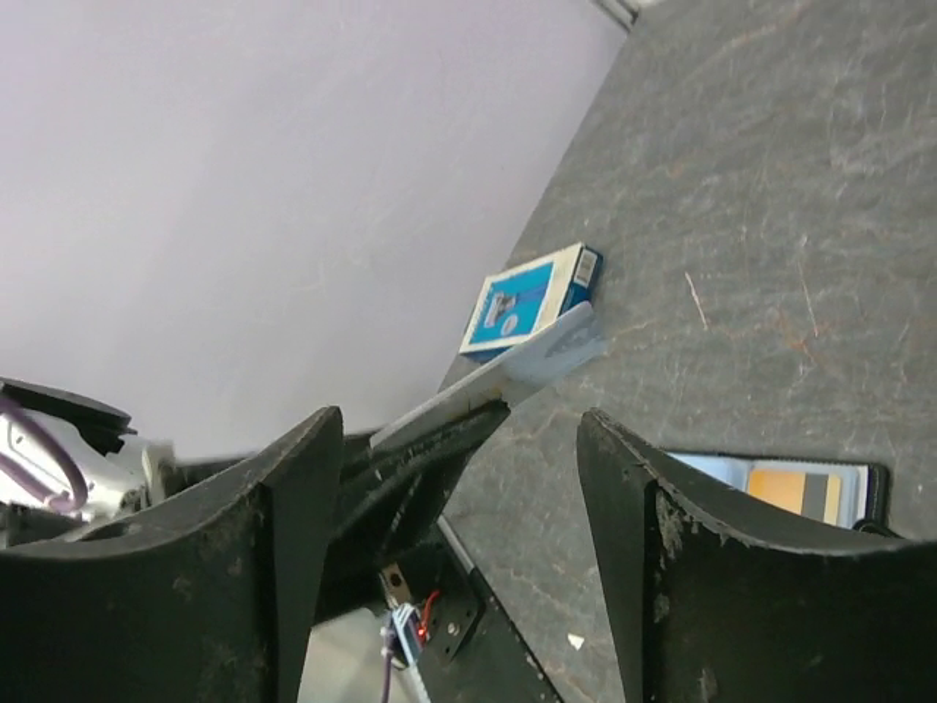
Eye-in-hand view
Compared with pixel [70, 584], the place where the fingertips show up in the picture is higher.
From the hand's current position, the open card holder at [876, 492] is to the right.
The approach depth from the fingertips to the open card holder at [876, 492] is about 4.7cm.
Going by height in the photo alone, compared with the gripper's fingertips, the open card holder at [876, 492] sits lower.
